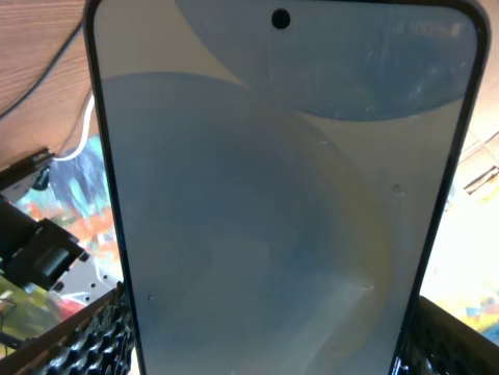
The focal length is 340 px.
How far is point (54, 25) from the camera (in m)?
0.354
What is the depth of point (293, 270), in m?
0.083
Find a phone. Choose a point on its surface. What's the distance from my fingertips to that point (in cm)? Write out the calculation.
Where the fingertips would meet: pixel (272, 307), depth ≈ 9.5 cm
Phone: pixel (285, 105), depth ≈ 6.7 cm
Forward = object depth - fingertip depth = 6.7 - 9.5 = -2.8 cm
Right of the fingertips ≈ 0.3 cm
Down from the fingertips ≈ -5.0 cm
Total distance = √(forward² + right² + down²) = √((-2.8)² + 0.3² + (-5.0)²) = 5.7 cm
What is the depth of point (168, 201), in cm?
7.7
